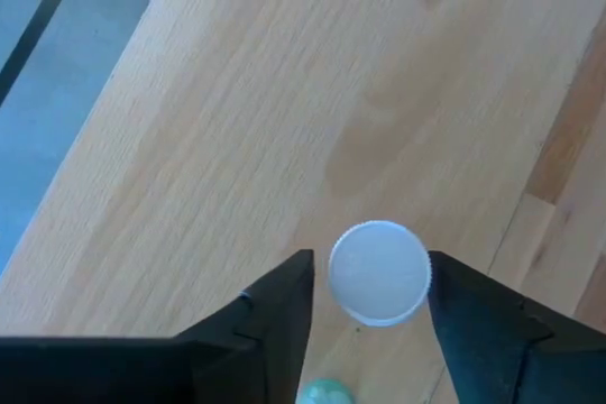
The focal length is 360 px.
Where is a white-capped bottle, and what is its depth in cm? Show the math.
Pixel: (377, 273)
Edge pixels: (342, 234), (416, 309)
Apparent size = √((416 - 342)² + (309 - 234)²) = 105 px
True size ≈ 2.6 cm
Distance from the camera = focal length · true size / apparent size = 360 · 2.6 / 105 = 8.9 cm
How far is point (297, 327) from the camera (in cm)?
8.0
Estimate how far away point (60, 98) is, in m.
1.253
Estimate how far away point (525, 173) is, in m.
0.150
